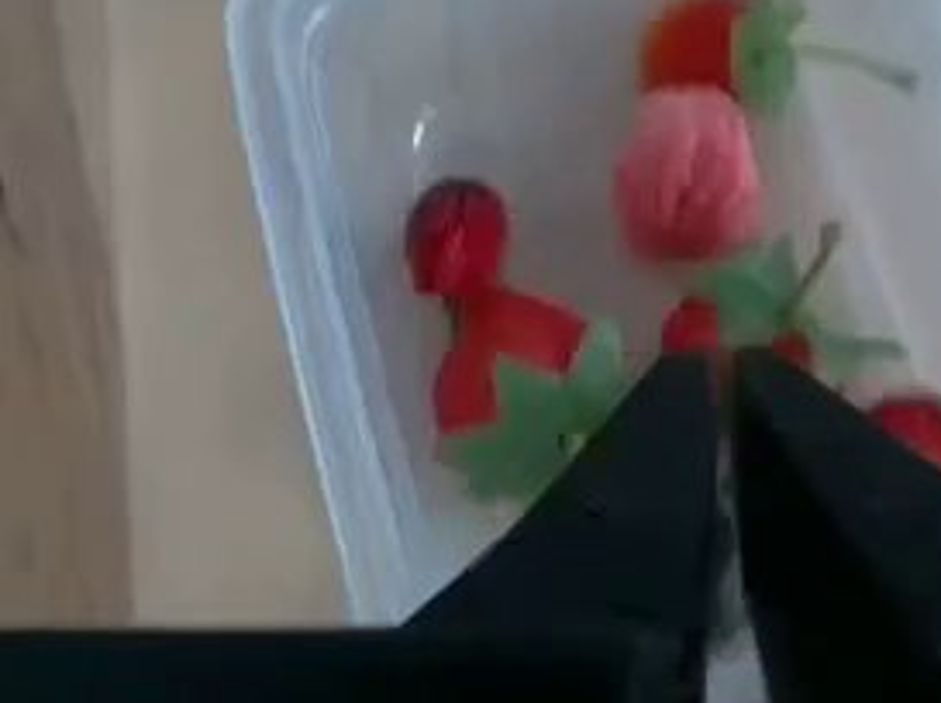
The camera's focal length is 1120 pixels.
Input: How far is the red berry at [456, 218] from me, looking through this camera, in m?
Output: Roughly 0.198 m.
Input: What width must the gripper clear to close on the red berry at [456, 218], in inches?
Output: Roughly 0.7 in.
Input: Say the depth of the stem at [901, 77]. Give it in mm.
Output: Roughly 210 mm.
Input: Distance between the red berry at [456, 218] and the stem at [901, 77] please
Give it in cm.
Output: Roughly 8.7 cm.
